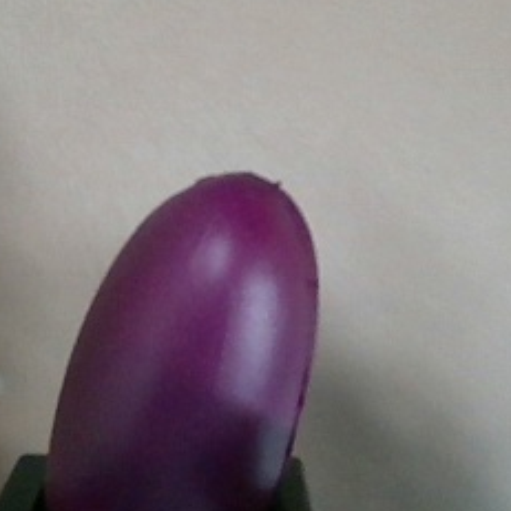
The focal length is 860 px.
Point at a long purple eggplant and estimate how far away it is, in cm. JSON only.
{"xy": [189, 366], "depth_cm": 11.9}
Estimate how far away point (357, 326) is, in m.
0.258
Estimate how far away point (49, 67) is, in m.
0.220
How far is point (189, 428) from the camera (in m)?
0.120
